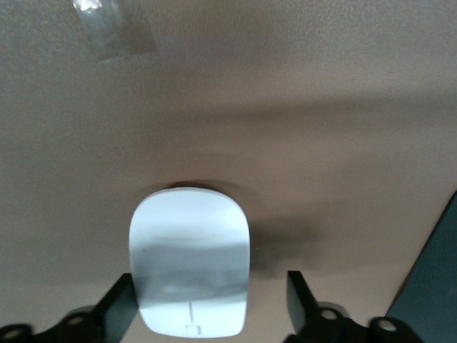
- how far left or right do the fingers have to go to be in line with the mouse @ (x=190, y=261)
(in mm)
- 9 mm to the left, roughly.
- Which way in the onboard image, up or down, gets the tool pointing at the mouse @ (x=190, y=261)?
- Move the hand up.
